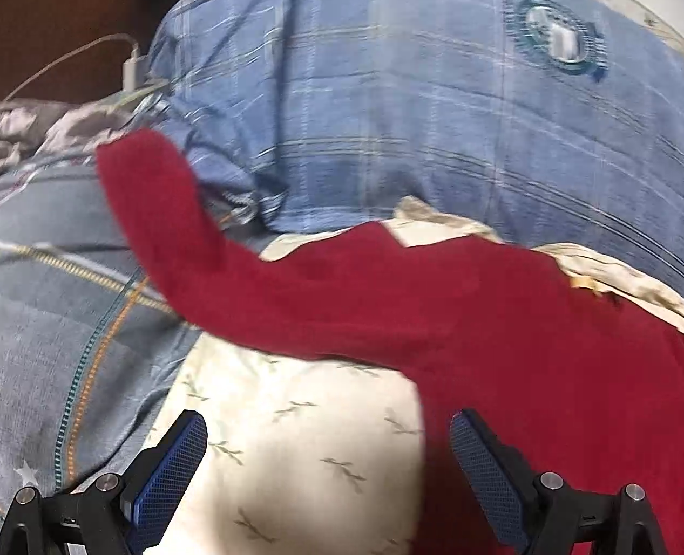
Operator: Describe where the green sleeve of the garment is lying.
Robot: The sleeve is red, not green.
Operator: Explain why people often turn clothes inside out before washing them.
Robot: Turning clothes inside out helps protect their outer surface from fading and wear.
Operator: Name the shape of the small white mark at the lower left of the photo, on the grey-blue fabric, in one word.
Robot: Star
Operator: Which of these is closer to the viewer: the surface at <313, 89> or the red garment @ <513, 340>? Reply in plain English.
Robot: The closer one is the red garment @ <513, 340>.
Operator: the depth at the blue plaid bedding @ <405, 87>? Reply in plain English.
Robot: The camera is 41.3 cm from the blue plaid bedding @ <405, 87>.
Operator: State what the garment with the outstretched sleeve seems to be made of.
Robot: It seems to be made of a soft knitted or fleece-like fabric.
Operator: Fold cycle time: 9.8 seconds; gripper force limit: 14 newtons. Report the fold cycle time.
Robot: The fold cycle time is 9.8 seconds.
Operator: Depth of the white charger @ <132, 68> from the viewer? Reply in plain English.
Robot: Around 51.5 cm.
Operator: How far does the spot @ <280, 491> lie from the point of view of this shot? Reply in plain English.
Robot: 19.4 cm from the camera.
